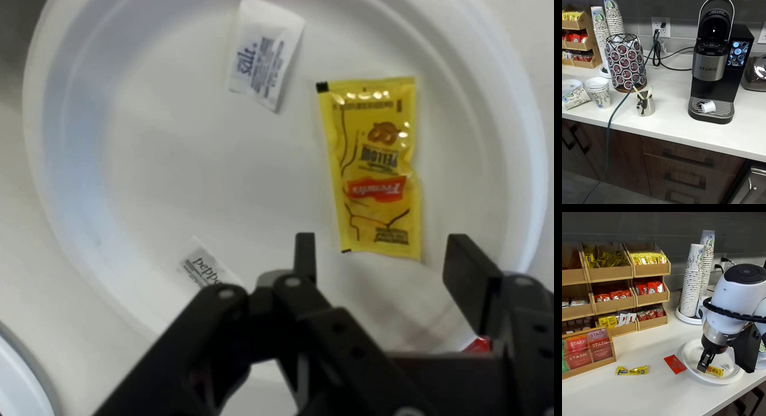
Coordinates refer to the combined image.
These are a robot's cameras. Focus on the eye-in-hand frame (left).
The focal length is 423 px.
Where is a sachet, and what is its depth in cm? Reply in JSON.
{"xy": [374, 167], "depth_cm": 17.3}
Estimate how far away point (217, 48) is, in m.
0.170
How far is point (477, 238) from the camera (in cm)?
17.1
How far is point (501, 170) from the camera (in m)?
0.153
